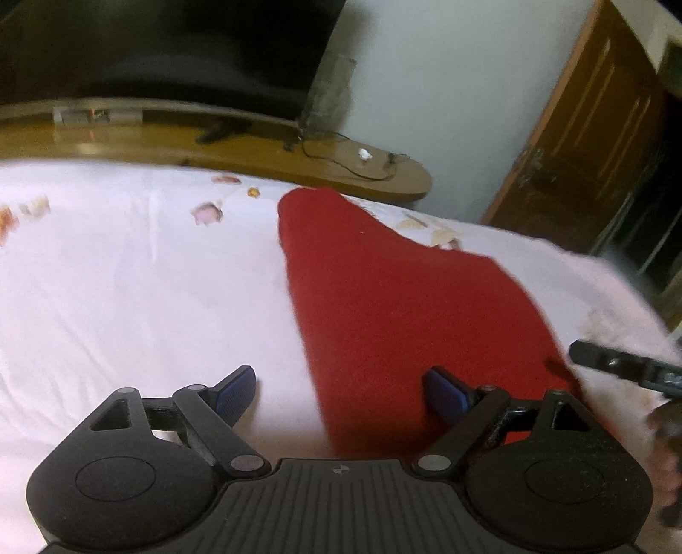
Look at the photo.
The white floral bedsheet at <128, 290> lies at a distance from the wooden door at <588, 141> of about 173.0 cm.
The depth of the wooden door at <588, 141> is 104.5 cm.
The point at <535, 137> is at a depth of 105.7 cm.
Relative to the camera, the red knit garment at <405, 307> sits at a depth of 19.3 cm.
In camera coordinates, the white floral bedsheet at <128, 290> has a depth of 18.0 cm.
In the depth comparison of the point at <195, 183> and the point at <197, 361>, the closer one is the point at <197, 361>.
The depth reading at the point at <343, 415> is 14.2 cm.
